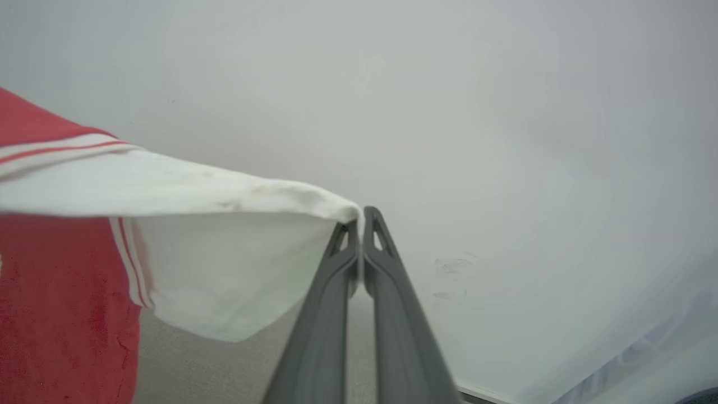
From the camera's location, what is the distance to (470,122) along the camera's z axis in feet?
1.69

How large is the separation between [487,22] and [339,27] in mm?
251

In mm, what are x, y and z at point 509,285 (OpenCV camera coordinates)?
(367, 206, 651)

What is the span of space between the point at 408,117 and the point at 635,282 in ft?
2.12

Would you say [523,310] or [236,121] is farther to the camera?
[523,310]

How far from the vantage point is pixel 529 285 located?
2.114 feet

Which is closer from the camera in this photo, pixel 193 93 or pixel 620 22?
pixel 620 22

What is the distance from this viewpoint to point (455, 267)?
0.65 m

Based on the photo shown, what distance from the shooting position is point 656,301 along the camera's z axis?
61.0 centimetres

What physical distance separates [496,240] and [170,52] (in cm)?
79.3

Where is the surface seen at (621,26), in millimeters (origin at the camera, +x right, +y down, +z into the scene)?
(427, -281, 414)

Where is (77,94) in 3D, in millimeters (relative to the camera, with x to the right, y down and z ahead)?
(-652, -246, 607)

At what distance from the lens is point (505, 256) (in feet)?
2.04

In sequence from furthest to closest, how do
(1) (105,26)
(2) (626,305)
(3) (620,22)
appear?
(2) (626,305) → (1) (105,26) → (3) (620,22)

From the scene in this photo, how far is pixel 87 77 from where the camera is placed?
58.6 centimetres

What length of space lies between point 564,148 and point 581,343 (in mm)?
554

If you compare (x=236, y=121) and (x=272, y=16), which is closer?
(x=272, y=16)

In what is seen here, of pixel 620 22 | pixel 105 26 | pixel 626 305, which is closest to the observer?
pixel 620 22

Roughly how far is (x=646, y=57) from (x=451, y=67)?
1.041ft

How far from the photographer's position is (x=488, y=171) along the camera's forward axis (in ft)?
1.79

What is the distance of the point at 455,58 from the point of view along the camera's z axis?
0.48 m

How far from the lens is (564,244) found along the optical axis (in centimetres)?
58.7

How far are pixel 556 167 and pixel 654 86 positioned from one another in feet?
0.65
